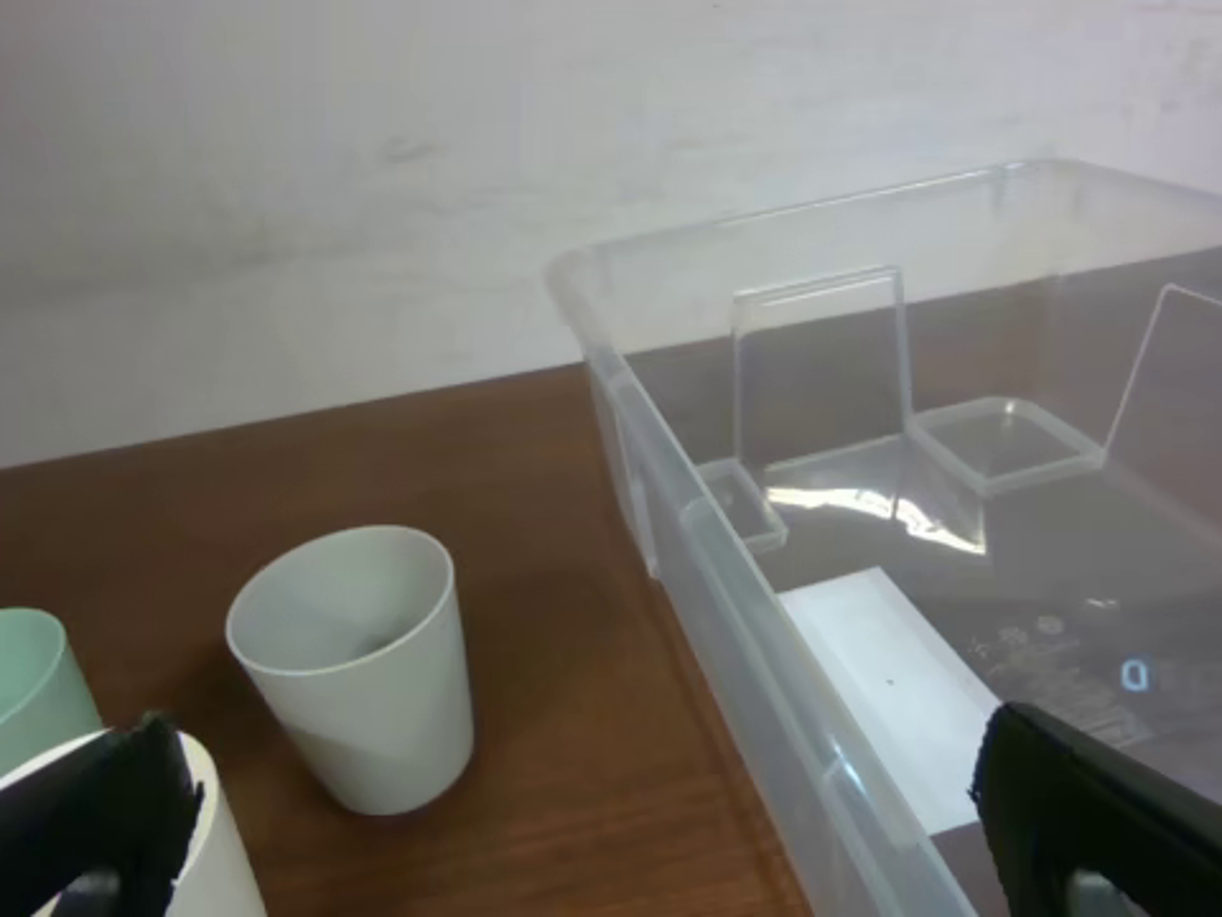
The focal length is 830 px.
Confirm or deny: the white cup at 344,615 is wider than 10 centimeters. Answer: Nope
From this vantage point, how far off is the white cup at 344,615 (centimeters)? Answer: 32.1
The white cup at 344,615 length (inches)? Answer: 4.1
